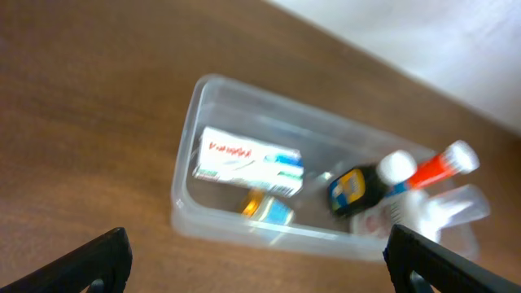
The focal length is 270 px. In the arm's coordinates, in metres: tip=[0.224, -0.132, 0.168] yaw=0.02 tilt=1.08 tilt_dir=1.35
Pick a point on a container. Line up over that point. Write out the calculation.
Container: at (339, 145)
Where the gripper would land: (175, 284)
Gap right in the image ≈ 0.160 m
Gap up in the image ≈ 0.156 m
Image right, in the arm's axes = (cos(yaw), sin(yaw)) = (cos(0.02), sin(0.02)) = (1.000, 0.020)
Image up, in the arm's axes = (-sin(yaw), cos(yaw)) = (-0.020, 1.000)
Move = gap right * image right + gap up * image up = 0.160 * (1.000, 0.020) + 0.156 * (-0.020, 1.000) = (0.157, 0.159) m
Goal = tip + move = (0.224, -0.132) + (0.157, 0.159) = (0.381, 0.027) m
Length of the move = sqrt(0.157^2 + 0.159^2) = 0.223 m
Lined up to begin with (within 0.02 m)? 0.223 >= 0.02, so no
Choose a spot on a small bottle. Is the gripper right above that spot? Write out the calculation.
Small bottle: at (361, 187)
Where the gripper would land: (175, 284)
Gap right in the image ≈ 0.181 m
Gap up in the image ≈ 0.103 m
Image right, in the arm's axes = (cos(yaw), sin(yaw)) = (cos(0.02), sin(0.02)) = (1.000, 0.020)
Image up, in the arm's axes = (-sin(yaw), cos(yaw)) = (-0.020, 1.000)
Move = gap right * image right + gap up * image up = 0.181 * (1.000, 0.020) + 0.103 * (-0.020, 1.000) = (0.179, 0.107) m
Goal = tip + move = (0.224, -0.132) + (0.179, 0.107) = (0.403, -0.025) m
Length of the move = sqrt(0.179^2 + 0.107^2) = 0.209 m
Lined up (within 0.02 m)? 0.209 >= 0.02, so no
